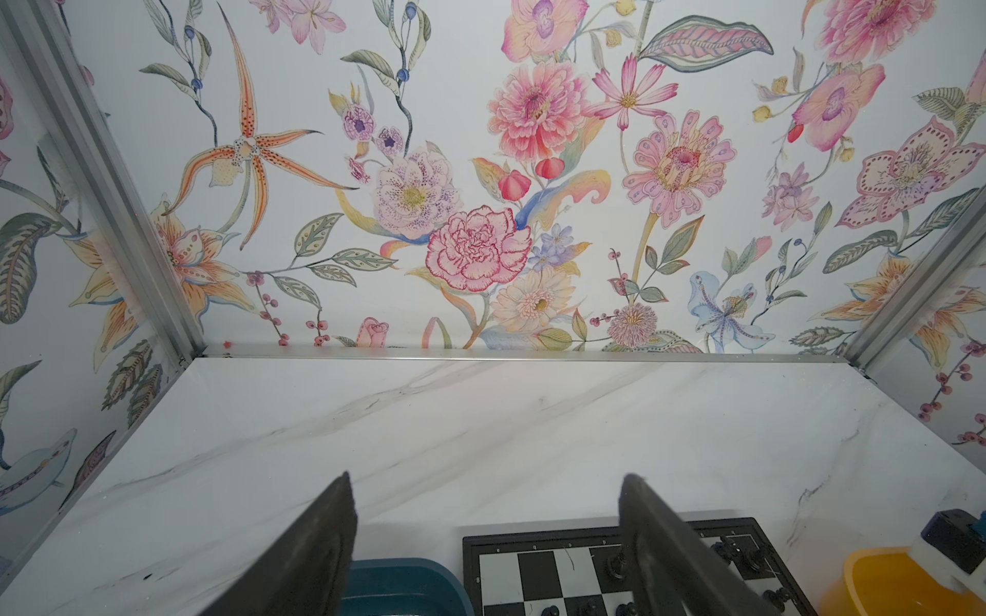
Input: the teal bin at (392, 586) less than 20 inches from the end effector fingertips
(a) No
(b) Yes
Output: (b) Yes
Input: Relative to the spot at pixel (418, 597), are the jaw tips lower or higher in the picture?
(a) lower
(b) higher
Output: (b) higher
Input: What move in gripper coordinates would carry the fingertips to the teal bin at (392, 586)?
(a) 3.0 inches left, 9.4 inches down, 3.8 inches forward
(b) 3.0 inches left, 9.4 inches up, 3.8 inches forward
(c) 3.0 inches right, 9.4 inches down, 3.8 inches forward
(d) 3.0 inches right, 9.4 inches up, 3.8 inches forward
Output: (a) 3.0 inches left, 9.4 inches down, 3.8 inches forward
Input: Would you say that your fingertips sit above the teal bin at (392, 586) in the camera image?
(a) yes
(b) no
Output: (a) yes
